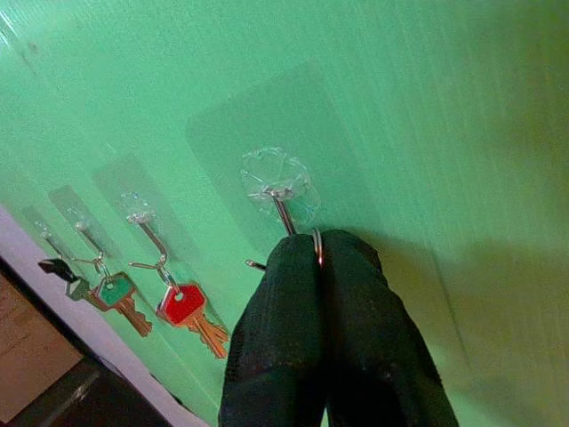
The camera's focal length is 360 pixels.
- What depth would a depth sensor at the camera report for the spot at pixel (435, 284)? Tell me briefly.
- Close to 0.087 metres.
- Order the spot at pixel (171, 313) and the spot at pixel (87, 380) by distance to the camera: which is closest? Answer in a sentence.
- The spot at pixel (171, 313) is nearer the lens.
- Between the spot at pixel (299, 260) and the spot at pixel (546, 197), what's closest to the camera? Tell me briefly.
- The spot at pixel (546, 197).
- If I'm looking through this camera, how far away is the spot at pixel (428, 58)? Answer in a sentence.
- The depth is 0.059 metres.
- What distance is there between the spot at pixel (428, 58) and the spot at pixel (67, 63)? Tell me briefly.
- About 0.114 metres, straight-line.
- Find the distance between the spot at pixel (67, 63) and the camera. Answer in a sentence.
- The camera is 0.117 metres from the spot at pixel (67, 63).
